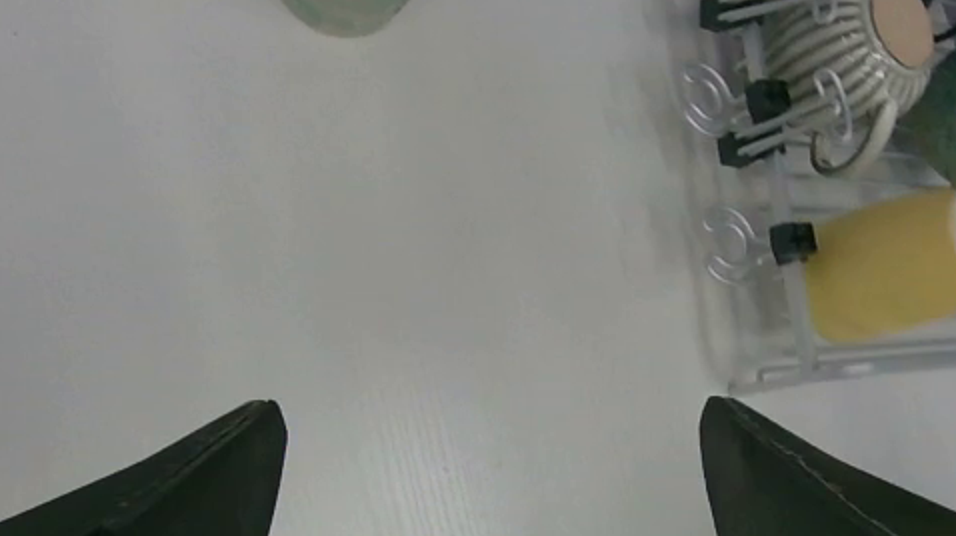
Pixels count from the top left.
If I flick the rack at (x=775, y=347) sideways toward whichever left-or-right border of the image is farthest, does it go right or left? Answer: Left
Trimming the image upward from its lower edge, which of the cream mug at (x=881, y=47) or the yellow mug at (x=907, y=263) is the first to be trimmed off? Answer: The yellow mug
